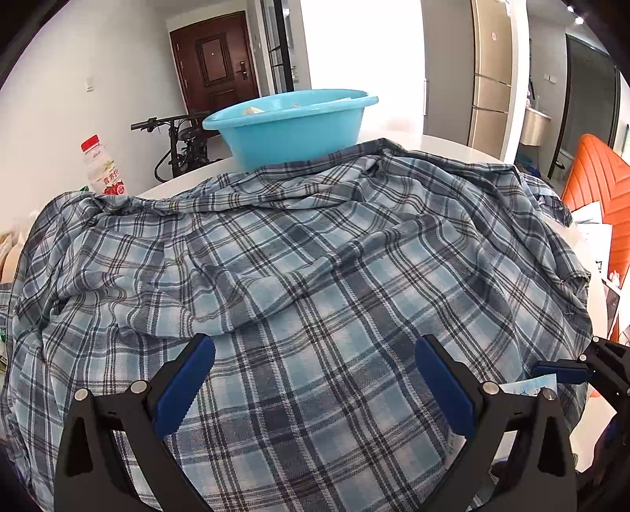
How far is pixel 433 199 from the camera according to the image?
277 millimetres

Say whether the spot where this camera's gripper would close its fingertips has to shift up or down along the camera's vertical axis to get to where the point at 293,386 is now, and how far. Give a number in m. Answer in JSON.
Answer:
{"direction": "down", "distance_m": 0.049}

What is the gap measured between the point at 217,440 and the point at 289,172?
31.7 centimetres

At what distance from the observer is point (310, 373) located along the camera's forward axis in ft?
0.523

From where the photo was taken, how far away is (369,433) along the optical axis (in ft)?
0.409

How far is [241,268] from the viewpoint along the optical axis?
0.240 metres

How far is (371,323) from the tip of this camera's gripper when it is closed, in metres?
0.069

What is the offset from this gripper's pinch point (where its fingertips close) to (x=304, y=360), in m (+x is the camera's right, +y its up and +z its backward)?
(-0.007, -0.034, -0.036)

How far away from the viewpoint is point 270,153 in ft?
1.032

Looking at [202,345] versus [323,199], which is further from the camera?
[323,199]

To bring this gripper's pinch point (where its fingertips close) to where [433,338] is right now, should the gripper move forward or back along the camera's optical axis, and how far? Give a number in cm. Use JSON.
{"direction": "back", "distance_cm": 3.4}

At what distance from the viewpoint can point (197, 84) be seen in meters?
2.674

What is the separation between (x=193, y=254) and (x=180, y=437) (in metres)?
0.205

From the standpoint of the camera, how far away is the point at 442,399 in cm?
7.4

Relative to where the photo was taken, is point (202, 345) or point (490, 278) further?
point (490, 278)

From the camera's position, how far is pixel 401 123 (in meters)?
1.592

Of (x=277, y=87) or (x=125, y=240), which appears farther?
(x=277, y=87)

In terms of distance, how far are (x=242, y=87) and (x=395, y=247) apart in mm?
4154

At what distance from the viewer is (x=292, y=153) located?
31.5 centimetres

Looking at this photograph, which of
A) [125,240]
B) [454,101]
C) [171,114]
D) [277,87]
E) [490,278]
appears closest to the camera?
[490,278]

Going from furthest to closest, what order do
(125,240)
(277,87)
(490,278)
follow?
(277,87) > (125,240) > (490,278)

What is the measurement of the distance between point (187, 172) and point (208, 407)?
156.1 centimetres

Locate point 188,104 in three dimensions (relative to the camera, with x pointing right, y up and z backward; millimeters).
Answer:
(-2026, 2595, -2858)

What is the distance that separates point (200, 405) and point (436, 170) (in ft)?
1.176

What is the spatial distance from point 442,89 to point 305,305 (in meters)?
1.932

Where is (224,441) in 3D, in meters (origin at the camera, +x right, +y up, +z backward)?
(-0.061, -0.120, -0.125)

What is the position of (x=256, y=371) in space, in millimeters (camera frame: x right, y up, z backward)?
(-43, -78, -163)
